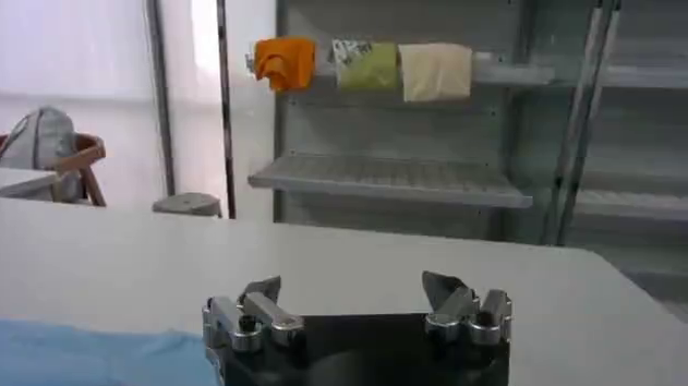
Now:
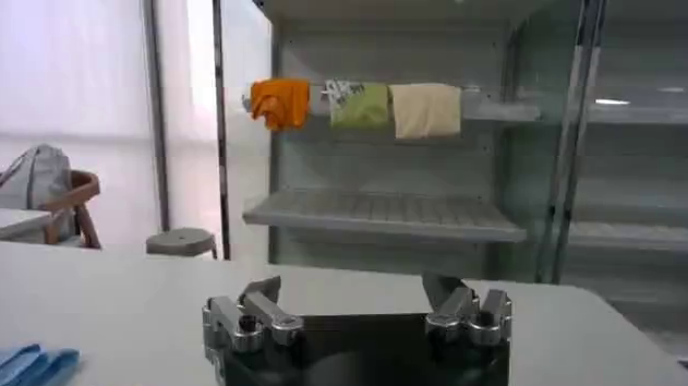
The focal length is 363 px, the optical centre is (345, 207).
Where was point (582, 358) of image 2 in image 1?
[583, 316]
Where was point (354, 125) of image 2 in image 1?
[361, 87]
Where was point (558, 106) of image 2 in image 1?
[573, 69]
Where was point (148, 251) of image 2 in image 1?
[155, 214]
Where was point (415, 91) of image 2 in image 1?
[425, 51]
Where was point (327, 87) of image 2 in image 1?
[334, 47]
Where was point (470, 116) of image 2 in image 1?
[481, 78]
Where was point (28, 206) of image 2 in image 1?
[35, 167]
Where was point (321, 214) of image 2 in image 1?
[326, 178]
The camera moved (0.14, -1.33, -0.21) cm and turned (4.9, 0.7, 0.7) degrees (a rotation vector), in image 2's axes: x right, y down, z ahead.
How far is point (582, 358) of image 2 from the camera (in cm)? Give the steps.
In image 1: (583, 316)
Lens distortion: small
Corrected for the turn = (583, 316) rotated by (-4.9, -0.7, -0.7) degrees = (585, 347)
Disparity in y = 347 − 358 = -11 px
Pixels from centre = 347 − 207 = 140 px
Depth = (focal length × move down − pixels from centre × move ahead) / disparity = (363 × (-1.33) − 140 × (-0.21)) / (-11) = (-482.79 − (-29.4)) / (-11) = -453.39 / (-11) = 41.2 cm
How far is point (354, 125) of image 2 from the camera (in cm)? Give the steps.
In image 1: (361, 87)
Lens distortion: small
Corrected for the turn = (361, 87) rotated by (-4.9, -0.7, -0.7) degrees = (355, 120)
Disparity in y = 120 − 125 = -5 px, too small to triangulate
Depth ≈ 110.0 cm
